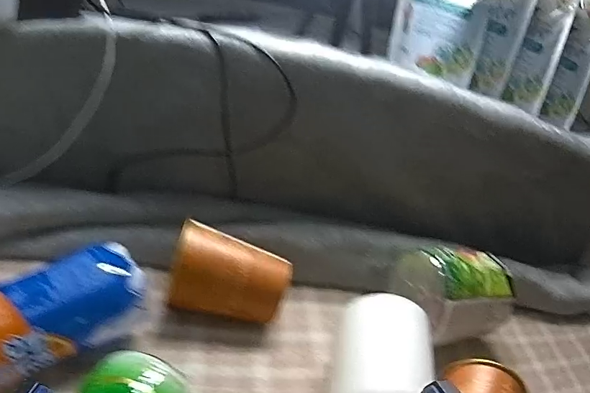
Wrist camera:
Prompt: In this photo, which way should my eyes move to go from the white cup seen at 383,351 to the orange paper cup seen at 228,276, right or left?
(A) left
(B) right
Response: A

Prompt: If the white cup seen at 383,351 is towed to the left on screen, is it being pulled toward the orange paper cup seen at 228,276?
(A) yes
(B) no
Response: A

